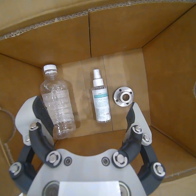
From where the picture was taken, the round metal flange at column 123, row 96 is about 10.1 inches away.
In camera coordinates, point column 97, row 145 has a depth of 8.7 inches.
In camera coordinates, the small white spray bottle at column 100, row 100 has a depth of 8.8 inches.
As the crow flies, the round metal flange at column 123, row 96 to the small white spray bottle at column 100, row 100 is 2.8 inches.
